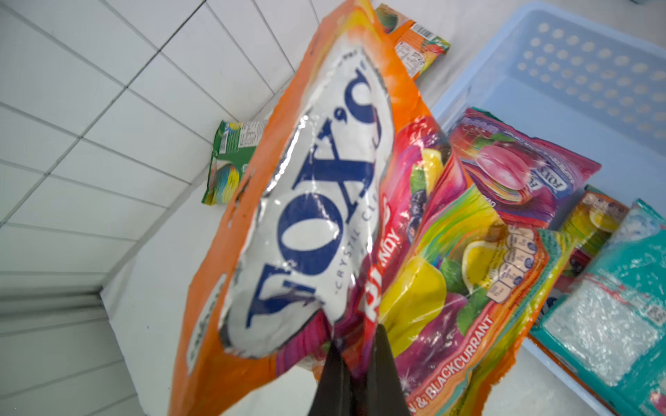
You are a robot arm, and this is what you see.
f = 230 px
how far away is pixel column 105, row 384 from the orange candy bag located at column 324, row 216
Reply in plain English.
The direct distance between the orange candy bag located at column 324, row 216 and pixel column 105, row 384 works out to 511 mm.
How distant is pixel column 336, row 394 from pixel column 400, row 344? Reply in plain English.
The Euclidean distance from pixel column 400, row 344 to pixel column 336, row 394 measures 57 mm.
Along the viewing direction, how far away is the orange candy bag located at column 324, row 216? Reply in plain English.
The orange candy bag located at column 324, row 216 appears at a camera distance of 64 mm.
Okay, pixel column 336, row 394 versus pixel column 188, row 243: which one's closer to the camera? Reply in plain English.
Comparing pixel column 336, row 394 and pixel column 188, row 243, the smaller distance from the camera belongs to pixel column 336, row 394.
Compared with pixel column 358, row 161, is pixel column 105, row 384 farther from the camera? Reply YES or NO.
YES
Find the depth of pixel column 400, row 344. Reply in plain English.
Measured from the camera, pixel column 400, row 344 is 109 mm away.
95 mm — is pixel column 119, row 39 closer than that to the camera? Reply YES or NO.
NO
